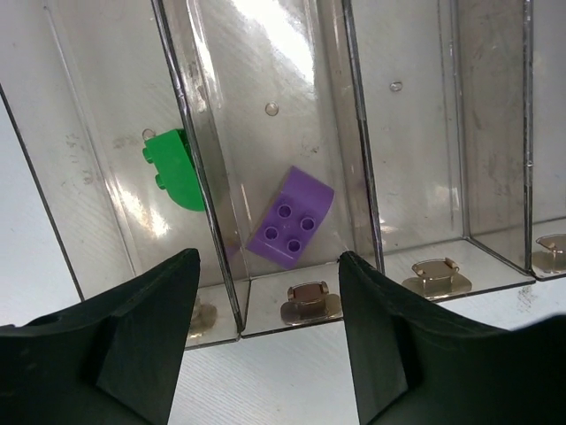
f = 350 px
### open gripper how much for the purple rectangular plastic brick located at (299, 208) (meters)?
0.030 meters

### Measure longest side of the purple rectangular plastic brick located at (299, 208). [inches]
2.3 inches

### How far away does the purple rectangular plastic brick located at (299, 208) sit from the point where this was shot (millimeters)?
205 millimeters

